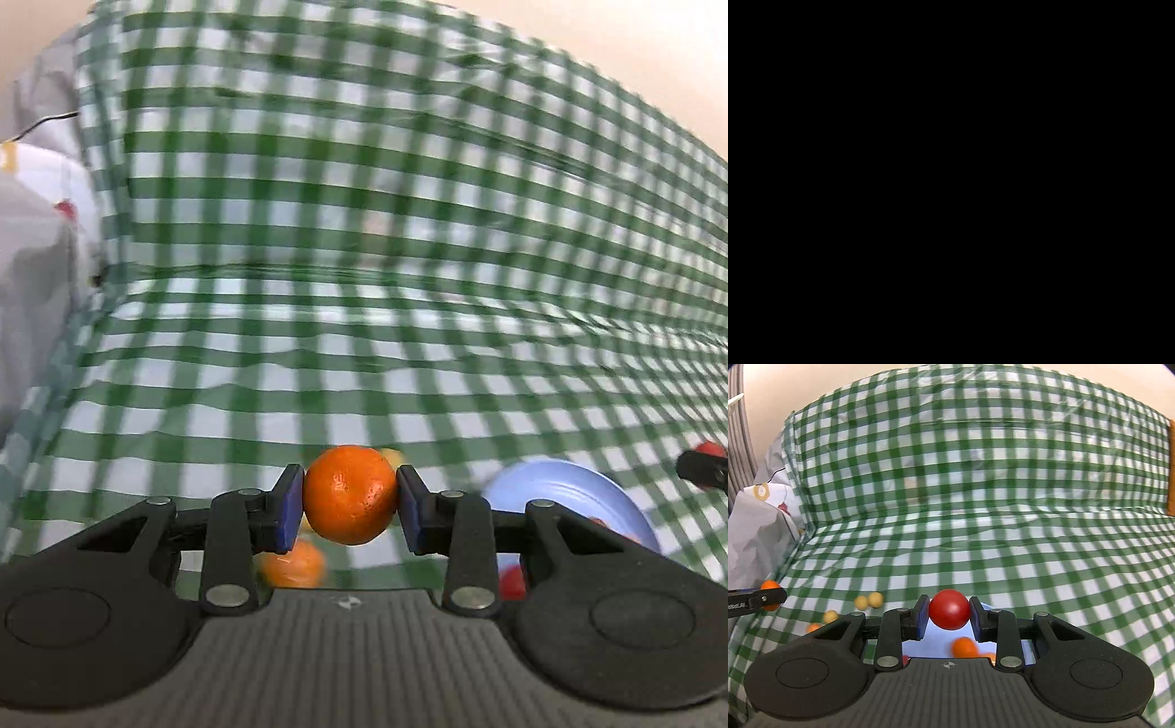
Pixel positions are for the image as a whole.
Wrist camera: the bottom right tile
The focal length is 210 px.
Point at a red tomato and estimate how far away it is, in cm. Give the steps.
Position in the image: (949, 609)
Edge pixels: (949, 588), (949, 630)
Apparent span = 630 - 588 = 42 px
Real span ≈ 2.8 cm
Depth = focal length · real span / apparent span = 210 · 2.8 / 42 = 14.0 cm
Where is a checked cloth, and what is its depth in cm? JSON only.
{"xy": [979, 504], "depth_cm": 56.9}
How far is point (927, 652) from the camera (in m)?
0.27
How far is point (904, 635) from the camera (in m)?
0.10
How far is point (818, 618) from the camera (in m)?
0.32
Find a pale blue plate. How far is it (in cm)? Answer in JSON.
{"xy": [935, 640], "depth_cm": 28.6}
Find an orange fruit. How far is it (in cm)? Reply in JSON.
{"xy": [964, 646], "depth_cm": 24.1}
